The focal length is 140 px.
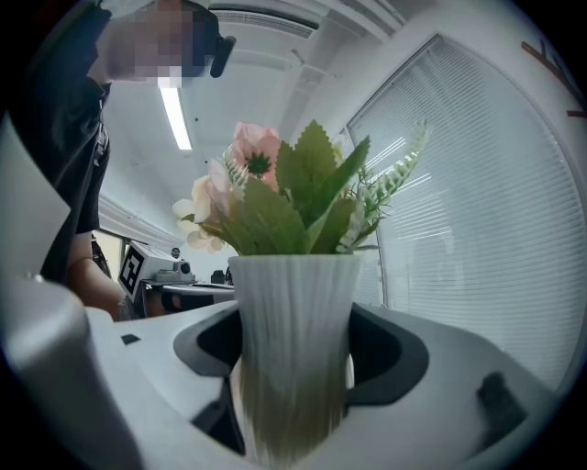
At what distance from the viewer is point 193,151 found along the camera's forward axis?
85.86 inches

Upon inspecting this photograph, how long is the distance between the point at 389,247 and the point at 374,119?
37.10 inches

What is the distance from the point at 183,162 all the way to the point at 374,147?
3.52m

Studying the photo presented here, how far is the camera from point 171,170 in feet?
8.09

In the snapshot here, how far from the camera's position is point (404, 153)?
62.6cm

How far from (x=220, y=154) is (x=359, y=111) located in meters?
2.93

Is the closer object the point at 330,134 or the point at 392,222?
the point at 392,222

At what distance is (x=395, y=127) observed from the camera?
63.9cm

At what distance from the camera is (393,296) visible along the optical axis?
2.264 feet

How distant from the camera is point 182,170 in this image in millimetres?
2561

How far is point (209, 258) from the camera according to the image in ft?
12.80

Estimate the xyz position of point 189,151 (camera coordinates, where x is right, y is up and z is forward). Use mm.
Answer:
(-2126, 1652, 2156)

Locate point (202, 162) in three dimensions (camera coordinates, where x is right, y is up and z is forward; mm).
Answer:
(-2153, 1648, 2669)

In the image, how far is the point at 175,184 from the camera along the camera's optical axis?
2.96 metres

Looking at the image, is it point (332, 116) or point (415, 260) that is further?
point (332, 116)

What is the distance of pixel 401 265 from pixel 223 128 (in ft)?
10.53

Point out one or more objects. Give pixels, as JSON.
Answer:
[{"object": "ribbed vase", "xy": [294, 349]}]

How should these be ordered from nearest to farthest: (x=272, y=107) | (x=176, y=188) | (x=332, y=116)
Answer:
(x=332, y=116), (x=272, y=107), (x=176, y=188)
